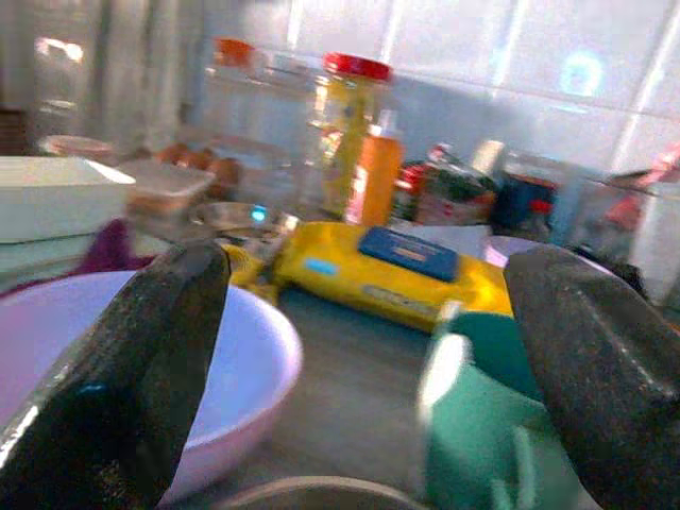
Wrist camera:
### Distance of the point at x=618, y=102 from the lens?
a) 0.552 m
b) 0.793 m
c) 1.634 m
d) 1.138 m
a)

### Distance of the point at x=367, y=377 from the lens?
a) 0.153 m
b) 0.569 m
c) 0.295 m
c)

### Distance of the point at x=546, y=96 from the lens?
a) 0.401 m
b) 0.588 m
b)

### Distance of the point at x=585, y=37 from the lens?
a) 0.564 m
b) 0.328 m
a)

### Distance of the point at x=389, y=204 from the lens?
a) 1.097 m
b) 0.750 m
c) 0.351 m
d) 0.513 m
d)

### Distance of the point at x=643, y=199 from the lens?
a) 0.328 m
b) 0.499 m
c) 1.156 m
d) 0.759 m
b)

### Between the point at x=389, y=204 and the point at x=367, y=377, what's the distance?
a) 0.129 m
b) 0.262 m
b)

